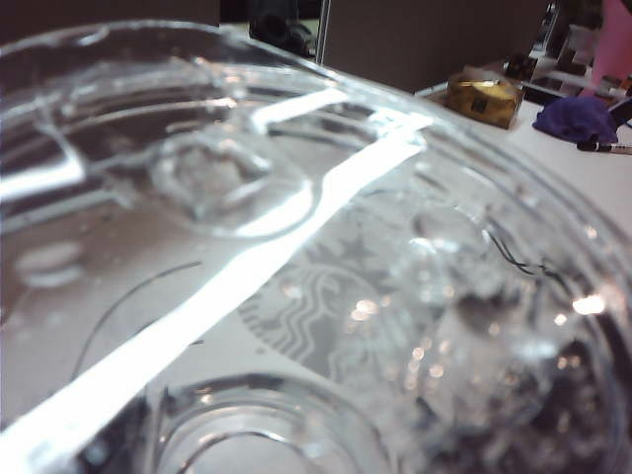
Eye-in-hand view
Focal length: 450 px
Let me check the distance from point (529,111) to point (563,18). [inches] Reply in plain English.
=> Approximately 29.9 in.
At what distance from the camera does point (517,62) appear? [inches] Reply in plain English.
=> About 50.1 in.
Which object has the greater depth, point (464,58) or point (609,129)? Reply in plain English.
=> Point (464,58) sits farther back.
Which has the larger distance to the camera, point (563,18) or point (529,111)? Reply in plain English.
=> The more distant is point (563,18).
